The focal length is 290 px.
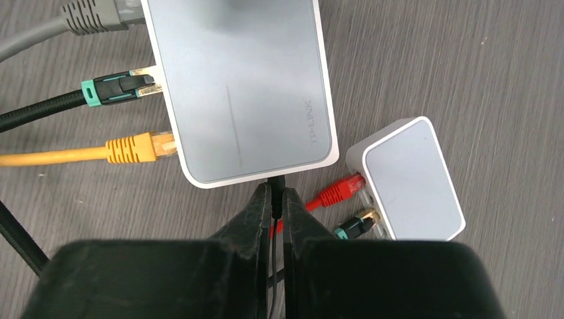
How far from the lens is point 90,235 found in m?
0.164

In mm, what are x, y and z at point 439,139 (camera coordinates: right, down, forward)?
(136, -19, 250)

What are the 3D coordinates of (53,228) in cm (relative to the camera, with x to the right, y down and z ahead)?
(-12.8, 3.8, 15.8)

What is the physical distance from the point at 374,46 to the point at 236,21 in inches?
5.71

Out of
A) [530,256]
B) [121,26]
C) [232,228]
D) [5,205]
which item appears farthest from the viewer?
[530,256]

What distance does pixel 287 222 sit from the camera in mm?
94

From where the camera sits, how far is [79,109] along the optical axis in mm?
159

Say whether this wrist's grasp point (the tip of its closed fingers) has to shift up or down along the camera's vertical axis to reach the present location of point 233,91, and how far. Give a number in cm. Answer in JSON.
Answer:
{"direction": "up", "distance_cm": 4.5}

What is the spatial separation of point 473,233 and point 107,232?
0.303 metres

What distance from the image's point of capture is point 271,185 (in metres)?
0.138

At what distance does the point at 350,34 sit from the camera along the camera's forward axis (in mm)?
216

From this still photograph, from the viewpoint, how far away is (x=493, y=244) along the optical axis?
281mm

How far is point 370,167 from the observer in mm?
203

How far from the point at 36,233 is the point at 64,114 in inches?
2.63

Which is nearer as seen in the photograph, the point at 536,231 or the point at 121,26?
the point at 121,26

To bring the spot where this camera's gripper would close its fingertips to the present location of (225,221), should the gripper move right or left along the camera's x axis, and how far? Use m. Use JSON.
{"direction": "left", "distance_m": 0.035}

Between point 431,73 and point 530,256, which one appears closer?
point 431,73

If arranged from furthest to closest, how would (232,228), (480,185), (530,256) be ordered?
1. (530,256)
2. (480,185)
3. (232,228)

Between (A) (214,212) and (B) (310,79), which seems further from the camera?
(A) (214,212)

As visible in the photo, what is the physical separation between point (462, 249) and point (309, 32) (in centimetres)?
10.5

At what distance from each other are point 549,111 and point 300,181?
0.293m

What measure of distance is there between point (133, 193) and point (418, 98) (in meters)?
0.226

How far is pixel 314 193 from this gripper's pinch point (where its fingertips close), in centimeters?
6.7

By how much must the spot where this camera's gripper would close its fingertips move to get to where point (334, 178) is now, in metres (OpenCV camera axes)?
(0.041, -0.003, 0.067)

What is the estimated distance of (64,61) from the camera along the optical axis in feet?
0.511

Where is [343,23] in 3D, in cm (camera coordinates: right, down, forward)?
(4.4, -10.2, 21.3)

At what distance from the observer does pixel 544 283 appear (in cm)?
31.1
